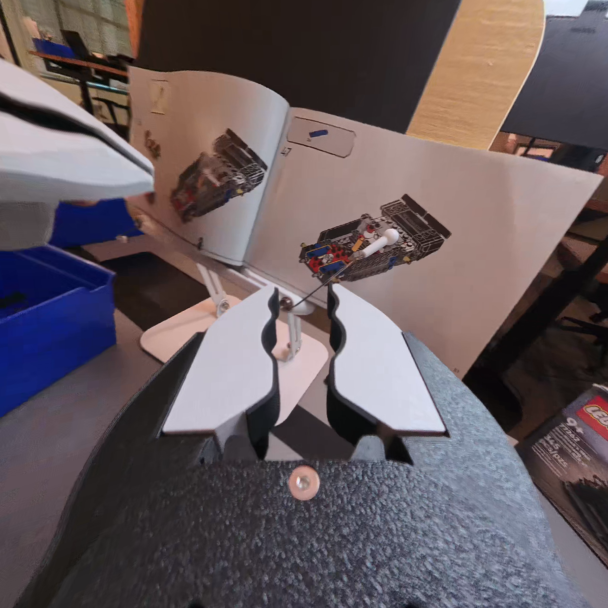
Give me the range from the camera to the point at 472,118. 14.6 centimeters
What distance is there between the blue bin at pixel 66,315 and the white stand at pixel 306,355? 27.2 centimeters
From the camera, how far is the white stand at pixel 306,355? 37.2 centimeters
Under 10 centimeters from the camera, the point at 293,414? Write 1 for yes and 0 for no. 0
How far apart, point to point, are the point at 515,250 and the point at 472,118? 7.9 centimeters
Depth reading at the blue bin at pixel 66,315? 24.8 centimeters
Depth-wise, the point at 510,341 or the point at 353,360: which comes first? the point at 353,360
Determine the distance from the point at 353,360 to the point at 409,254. 10.9 centimeters
